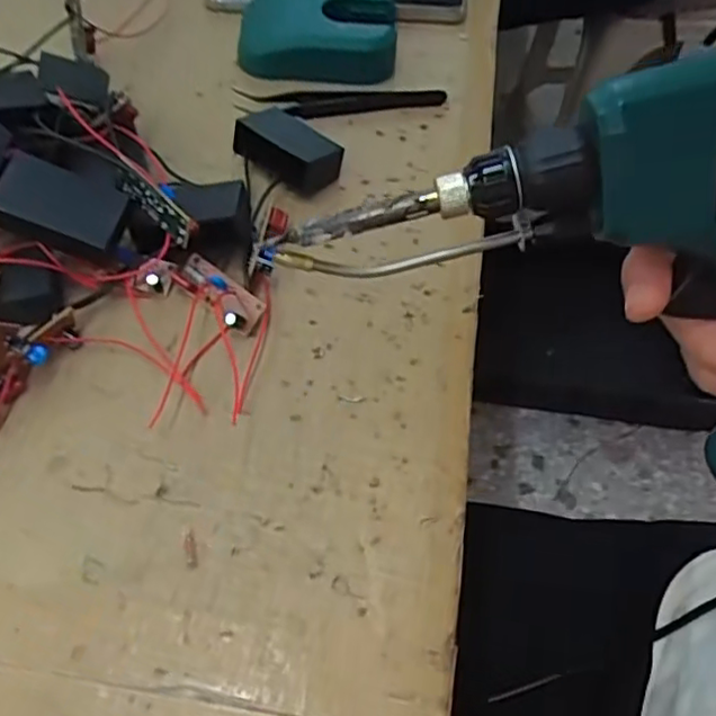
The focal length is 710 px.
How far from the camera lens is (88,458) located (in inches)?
10.57

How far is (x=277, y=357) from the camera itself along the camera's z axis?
302 mm

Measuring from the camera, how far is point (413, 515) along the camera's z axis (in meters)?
0.263

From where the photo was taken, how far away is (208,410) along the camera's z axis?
284mm

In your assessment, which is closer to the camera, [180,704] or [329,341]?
[180,704]

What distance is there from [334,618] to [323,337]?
4.63 inches

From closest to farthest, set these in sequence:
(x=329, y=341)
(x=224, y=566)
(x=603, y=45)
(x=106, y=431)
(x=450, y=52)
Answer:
1. (x=224, y=566)
2. (x=106, y=431)
3. (x=329, y=341)
4. (x=450, y=52)
5. (x=603, y=45)

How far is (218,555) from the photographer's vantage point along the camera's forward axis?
25.1 cm

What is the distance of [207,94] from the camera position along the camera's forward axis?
39.9cm

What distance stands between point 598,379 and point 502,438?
18.4 cm

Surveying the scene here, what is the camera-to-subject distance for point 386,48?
0.408m

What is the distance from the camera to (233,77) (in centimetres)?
40.1

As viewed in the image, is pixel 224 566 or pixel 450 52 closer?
pixel 224 566

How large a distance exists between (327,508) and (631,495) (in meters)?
1.005

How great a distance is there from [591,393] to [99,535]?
106.1cm

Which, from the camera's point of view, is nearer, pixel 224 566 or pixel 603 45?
pixel 224 566

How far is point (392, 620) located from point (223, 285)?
6.10 inches

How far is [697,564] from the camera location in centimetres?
41.4

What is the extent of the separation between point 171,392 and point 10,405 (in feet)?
0.208

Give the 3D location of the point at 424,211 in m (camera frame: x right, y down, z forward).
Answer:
(0.020, -0.045, 0.217)

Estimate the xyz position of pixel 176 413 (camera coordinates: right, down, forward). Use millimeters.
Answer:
(-71, 22, 280)

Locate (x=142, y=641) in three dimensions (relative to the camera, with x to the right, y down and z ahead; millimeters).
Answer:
(-71, 93, 233)

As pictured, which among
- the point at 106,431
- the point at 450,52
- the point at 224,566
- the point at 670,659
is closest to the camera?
the point at 224,566
